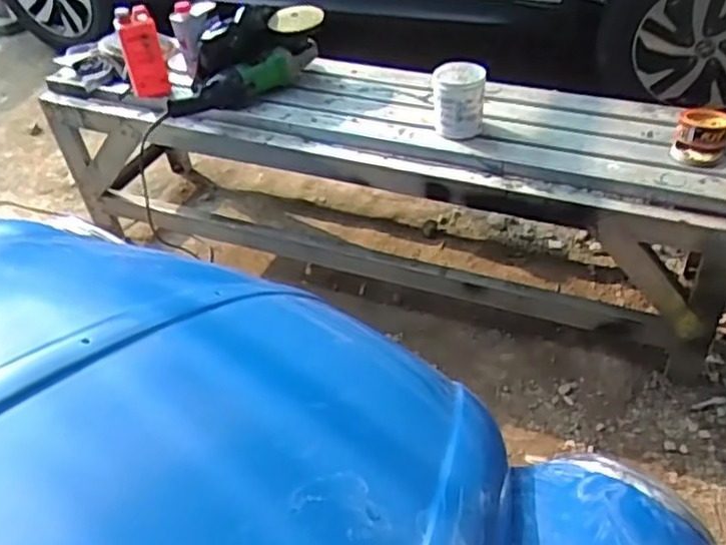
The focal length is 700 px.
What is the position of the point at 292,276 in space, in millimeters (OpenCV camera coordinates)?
(-200, 10, 2017)

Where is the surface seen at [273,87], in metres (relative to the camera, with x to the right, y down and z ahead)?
(-0.214, -0.445, 1.699)

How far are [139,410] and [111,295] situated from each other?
0.223 metres

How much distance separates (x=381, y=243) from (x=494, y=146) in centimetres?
66.5

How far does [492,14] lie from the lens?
81.29 inches

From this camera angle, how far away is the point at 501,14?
206.6cm

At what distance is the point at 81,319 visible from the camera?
29.25 inches

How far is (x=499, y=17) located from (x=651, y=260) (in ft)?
3.335

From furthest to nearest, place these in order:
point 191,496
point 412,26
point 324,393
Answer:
1. point 412,26
2. point 324,393
3. point 191,496

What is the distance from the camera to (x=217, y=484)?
1.876 ft

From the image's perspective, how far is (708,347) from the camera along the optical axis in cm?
161.5

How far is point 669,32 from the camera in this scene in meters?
1.862

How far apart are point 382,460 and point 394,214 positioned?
4.999 ft

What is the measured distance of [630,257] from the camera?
4.637 ft

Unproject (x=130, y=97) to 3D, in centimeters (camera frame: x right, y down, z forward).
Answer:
(-57.0, -42.9, 174.9)

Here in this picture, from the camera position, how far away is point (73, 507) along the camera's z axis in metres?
0.526

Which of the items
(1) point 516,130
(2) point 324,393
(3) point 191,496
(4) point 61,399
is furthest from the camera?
(1) point 516,130

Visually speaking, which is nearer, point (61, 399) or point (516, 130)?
point (61, 399)

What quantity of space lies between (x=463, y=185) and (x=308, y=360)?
0.773 m

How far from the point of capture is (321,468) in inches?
24.14

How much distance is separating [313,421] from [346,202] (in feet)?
5.089

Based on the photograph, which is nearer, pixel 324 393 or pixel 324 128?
pixel 324 393

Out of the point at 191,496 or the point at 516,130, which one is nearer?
the point at 191,496
